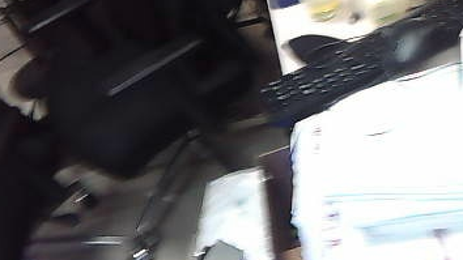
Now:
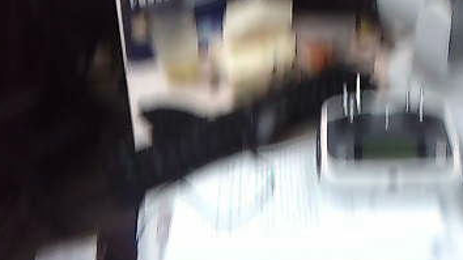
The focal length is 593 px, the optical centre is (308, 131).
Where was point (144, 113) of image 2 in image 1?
[293, 48]
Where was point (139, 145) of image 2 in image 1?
[291, 78]
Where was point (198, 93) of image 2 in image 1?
[339, 26]
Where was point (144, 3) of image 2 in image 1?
out of view
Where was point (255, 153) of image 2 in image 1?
[401, 76]
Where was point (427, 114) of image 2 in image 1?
out of view
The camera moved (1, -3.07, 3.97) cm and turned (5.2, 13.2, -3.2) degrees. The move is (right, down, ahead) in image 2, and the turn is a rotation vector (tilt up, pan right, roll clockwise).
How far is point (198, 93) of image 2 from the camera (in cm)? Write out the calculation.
Same point in image 1: (339, 26)
Lens distortion: small
Corrected for the turn = (339, 26) rotated by (-5.2, -13.2, 3.2) degrees = (206, 78)
Parallax in y = 78 - 93 = -15 px
Pixels from centre = 78 - 131 = -53 px
Depth = (focal length × move down - pixels from centre × move ahead) / parallax = (593 × (-3.07) - (-53) × 3.97) / (-15) = (-1820.51 - (-210.41)) / (-15) = -1610.1 / (-15) = 107.3 cm
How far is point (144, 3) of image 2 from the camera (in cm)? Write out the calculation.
Same point in image 1: out of view, so can't triangulate
Depth ≈ 133.3 cm
